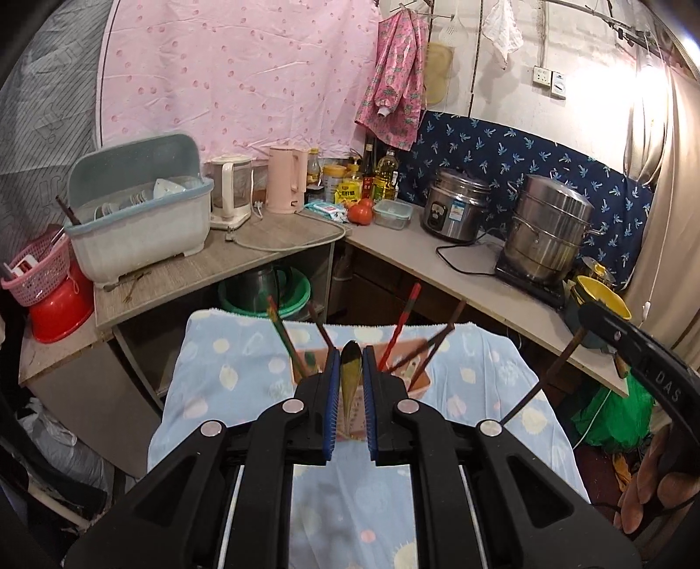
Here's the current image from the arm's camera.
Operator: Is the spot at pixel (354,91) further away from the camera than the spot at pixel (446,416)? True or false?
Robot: True.
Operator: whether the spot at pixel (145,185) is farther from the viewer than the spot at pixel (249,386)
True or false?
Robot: True.
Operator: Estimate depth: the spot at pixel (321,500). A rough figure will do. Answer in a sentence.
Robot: It's roughly 11 inches from the lens.
